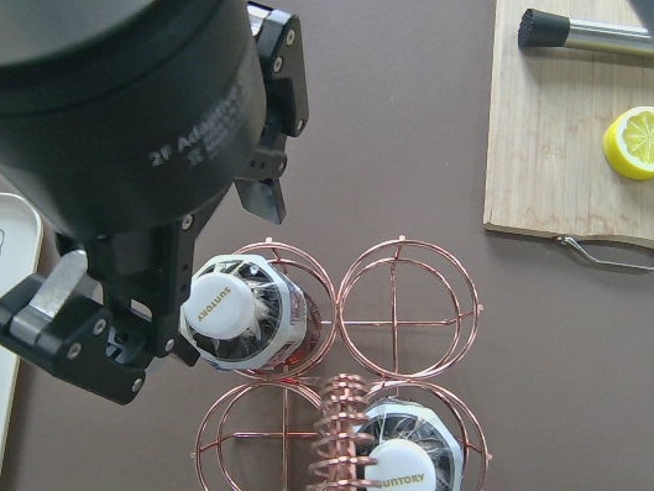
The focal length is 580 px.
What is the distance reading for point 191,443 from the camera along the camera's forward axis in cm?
44.7

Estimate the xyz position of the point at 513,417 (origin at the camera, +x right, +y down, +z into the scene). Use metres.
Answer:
(0.150, 0.139, 0.468)

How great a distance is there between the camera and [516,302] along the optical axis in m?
0.491

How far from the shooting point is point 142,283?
197 millimetres

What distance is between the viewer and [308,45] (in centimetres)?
53.7

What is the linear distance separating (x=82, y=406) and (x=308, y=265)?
215mm

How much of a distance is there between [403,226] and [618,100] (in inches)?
9.00

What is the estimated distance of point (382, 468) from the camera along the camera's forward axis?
30.6 centimetres

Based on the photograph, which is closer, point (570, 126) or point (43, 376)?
point (43, 376)

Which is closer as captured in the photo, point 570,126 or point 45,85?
point 45,85

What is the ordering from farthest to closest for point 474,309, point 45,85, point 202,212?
point 474,309
point 202,212
point 45,85

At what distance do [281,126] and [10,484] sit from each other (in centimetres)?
37.3

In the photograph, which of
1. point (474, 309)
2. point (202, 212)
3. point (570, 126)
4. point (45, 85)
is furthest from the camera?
point (570, 126)

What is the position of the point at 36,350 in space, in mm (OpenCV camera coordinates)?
(-99, 36, 192)

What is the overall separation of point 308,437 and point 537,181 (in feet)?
0.951

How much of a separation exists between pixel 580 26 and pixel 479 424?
0.355 meters

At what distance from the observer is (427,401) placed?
467 millimetres

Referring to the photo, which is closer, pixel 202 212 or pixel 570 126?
pixel 202 212

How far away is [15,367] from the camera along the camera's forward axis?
1.459 feet

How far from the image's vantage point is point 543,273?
1.636 ft

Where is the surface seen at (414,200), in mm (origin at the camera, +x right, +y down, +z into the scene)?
(76, -39, 507)

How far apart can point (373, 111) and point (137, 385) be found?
36.3 cm

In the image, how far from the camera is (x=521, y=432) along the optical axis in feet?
1.529
